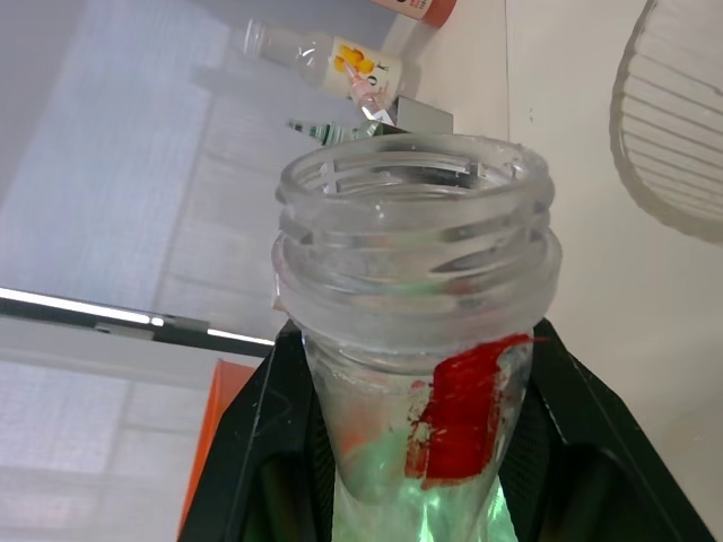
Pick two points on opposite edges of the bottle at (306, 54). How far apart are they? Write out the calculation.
Physical size: about 18.8 cm
Endpoints: (246, 33), (409, 91)
Size in pixels = sqrt((409 - 246)^2 + (91 - 33)^2) = 173 px
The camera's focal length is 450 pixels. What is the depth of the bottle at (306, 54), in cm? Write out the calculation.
Depth = focal length * physical size / size in pixels = 450 * 18.8 / 173 = 48.9 cm
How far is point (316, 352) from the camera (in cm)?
6.4
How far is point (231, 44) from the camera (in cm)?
71.0
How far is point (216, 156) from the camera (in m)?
0.69
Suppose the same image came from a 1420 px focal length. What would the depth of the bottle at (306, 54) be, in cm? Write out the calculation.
Depth = focal length * physical size / size in pixels = 1420 * 18.8 / 173 = 154.3 cm
